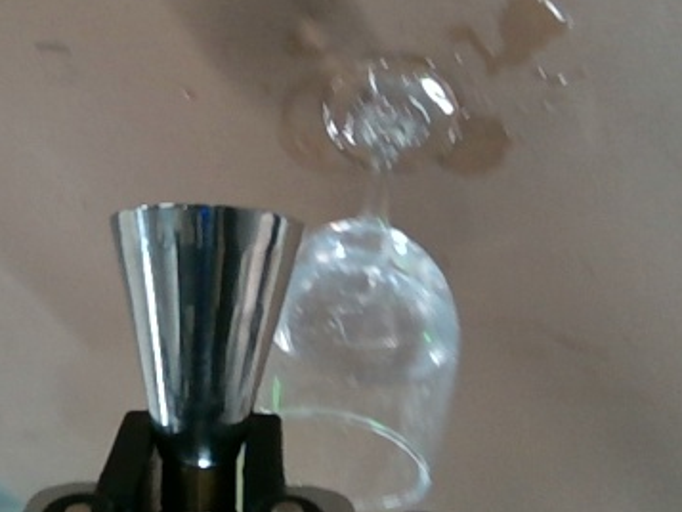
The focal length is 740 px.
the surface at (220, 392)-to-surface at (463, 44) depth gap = 19.7cm
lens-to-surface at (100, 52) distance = 37.7cm
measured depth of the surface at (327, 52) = 36.1cm
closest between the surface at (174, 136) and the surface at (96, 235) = The surface at (174, 136)
